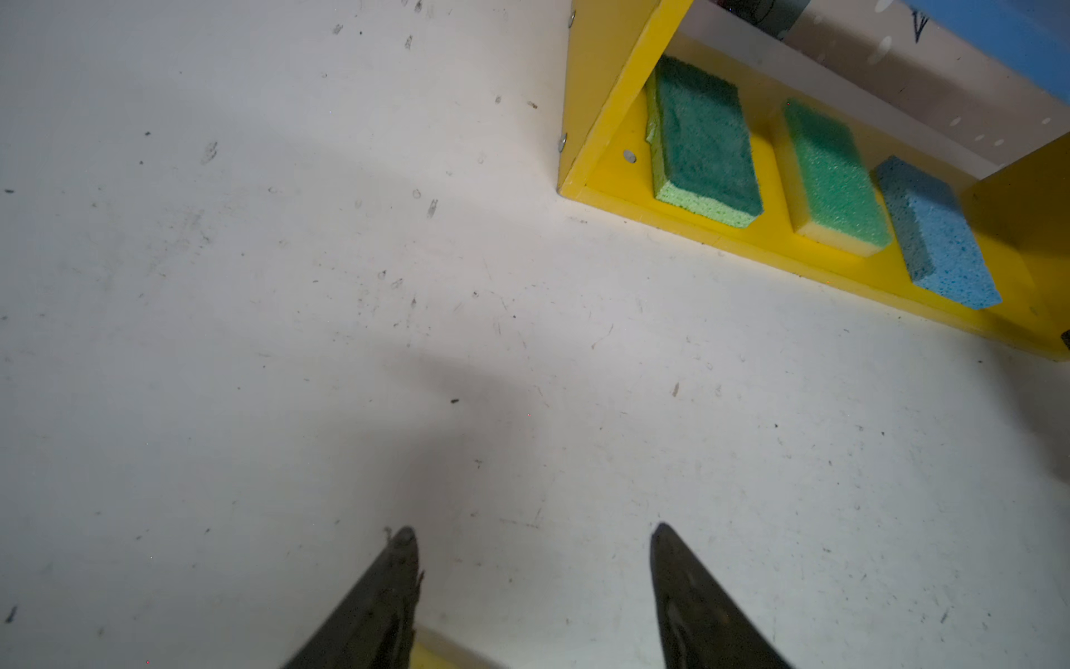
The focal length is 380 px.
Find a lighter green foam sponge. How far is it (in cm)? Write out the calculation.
Position in the image: (837, 212)
Edge pixels: (788, 100), (854, 254)
Apparent size = sqrt((854 - 788)^2 + (254 - 100)^2) = 168 px
Actual size ≈ 12.5 cm
Depth = focal length * actual size / apparent size = 380 * 12.5 / 168 = 28.3 cm
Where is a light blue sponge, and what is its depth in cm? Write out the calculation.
Position in the image: (942, 252)
Edge pixels: (898, 158), (963, 305)
Apparent size = sqrt((963 - 898)^2 + (305 - 158)^2) = 161 px
Actual size ≈ 13.5 cm
Depth = focal length * actual size / apparent size = 380 * 13.5 / 161 = 31.9 cm
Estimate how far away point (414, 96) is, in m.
0.220
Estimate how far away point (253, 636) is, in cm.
11.8
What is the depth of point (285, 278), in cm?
16.0
